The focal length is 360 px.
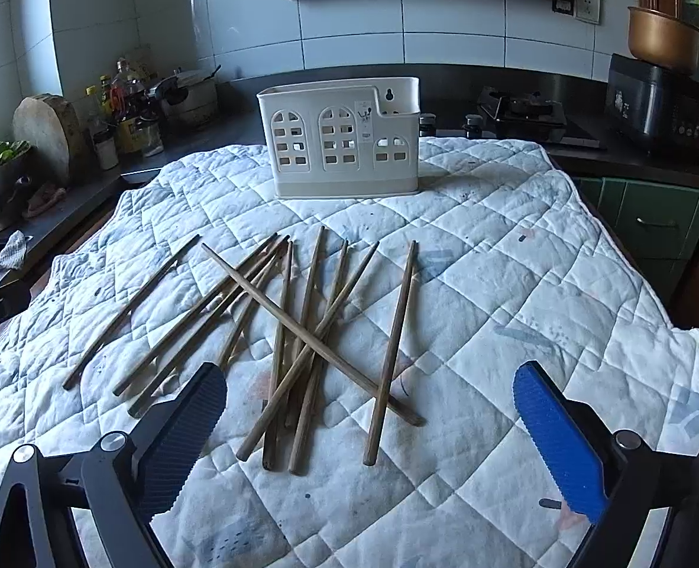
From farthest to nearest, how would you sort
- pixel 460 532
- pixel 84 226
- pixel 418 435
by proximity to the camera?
pixel 84 226, pixel 418 435, pixel 460 532

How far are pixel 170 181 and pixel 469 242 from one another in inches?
20.83

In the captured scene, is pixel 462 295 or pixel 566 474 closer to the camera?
pixel 566 474

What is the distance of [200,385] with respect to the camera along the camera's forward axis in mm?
95

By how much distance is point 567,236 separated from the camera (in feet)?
1.137

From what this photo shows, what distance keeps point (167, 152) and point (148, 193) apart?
0.408 meters

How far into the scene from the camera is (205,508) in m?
0.171

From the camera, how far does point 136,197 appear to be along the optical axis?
1.729 ft

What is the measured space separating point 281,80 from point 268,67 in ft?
0.255

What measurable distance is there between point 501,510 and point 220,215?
44.2 centimetres

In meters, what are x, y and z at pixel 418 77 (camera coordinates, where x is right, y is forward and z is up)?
(0.213, 0.995, 0.644)

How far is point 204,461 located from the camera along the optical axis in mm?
196

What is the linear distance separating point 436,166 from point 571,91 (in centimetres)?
84.9

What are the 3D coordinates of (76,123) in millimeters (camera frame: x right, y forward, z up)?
(-726, 687, 406)

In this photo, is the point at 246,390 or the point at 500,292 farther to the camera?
the point at 500,292

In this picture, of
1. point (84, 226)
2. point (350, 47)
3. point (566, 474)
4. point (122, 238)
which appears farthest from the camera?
point (350, 47)

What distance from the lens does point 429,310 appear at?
11.29 inches

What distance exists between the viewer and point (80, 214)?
2.145ft

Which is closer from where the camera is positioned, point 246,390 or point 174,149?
point 246,390

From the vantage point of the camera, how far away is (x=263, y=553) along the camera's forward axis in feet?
0.496

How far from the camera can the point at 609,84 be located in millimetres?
700

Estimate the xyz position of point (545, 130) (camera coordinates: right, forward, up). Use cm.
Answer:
(46.8, 72.6, 36.4)

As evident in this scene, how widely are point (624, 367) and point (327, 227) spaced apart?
32.6cm
